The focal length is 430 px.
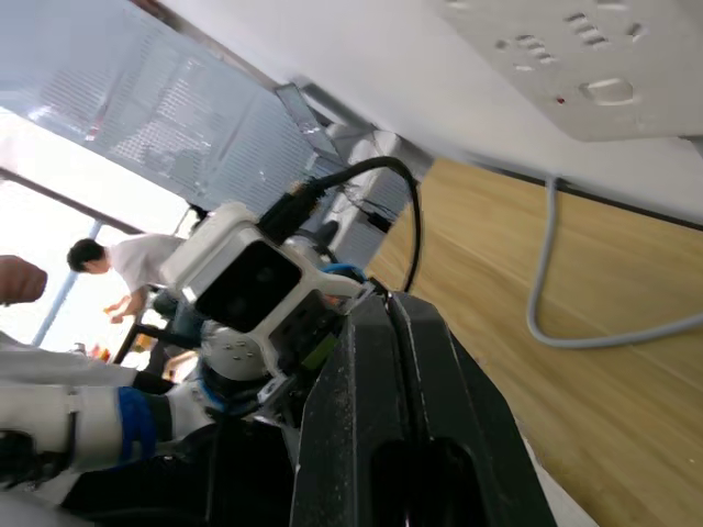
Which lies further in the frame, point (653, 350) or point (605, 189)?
point (605, 189)

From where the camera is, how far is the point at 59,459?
1.064 ft

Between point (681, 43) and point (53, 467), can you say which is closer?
point (681, 43)

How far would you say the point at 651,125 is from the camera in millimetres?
186

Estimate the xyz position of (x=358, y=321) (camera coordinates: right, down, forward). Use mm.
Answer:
(1, 11, 80)

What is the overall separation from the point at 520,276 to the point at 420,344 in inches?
16.67

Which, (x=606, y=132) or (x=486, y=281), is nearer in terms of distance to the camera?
(x=606, y=132)

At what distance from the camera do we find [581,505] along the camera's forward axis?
32.0cm

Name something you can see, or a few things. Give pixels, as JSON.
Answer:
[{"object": "person", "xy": [122, 265]}]

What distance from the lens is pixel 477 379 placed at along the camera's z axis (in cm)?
7.0

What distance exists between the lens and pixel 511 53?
0.623 feet

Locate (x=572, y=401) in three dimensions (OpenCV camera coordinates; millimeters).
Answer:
(184, 119, 358)

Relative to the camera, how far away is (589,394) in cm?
35.0

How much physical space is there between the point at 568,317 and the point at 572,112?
0.789ft

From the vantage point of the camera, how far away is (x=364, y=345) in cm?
7.3

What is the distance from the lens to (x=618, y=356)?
342 millimetres

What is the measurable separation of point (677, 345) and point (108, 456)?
451mm

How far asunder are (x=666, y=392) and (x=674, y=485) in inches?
2.38
